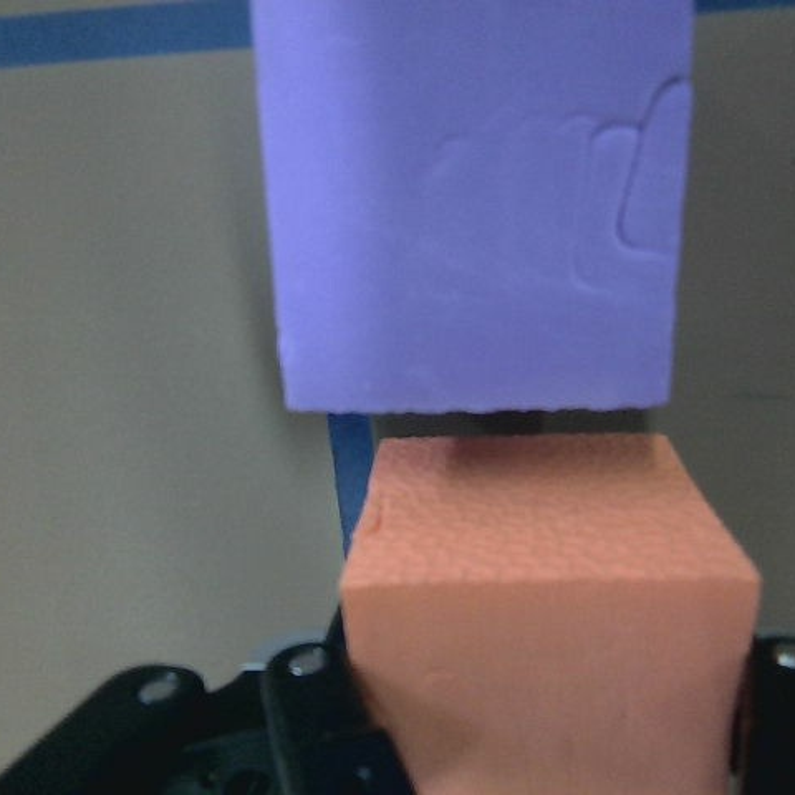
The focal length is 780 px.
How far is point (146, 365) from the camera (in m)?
0.18
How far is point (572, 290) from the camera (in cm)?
10.9
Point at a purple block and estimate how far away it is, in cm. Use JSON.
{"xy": [476, 201], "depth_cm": 10.6}
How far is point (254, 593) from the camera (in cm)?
19.6
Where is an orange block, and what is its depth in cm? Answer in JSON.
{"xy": [544, 621], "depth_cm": 10.8}
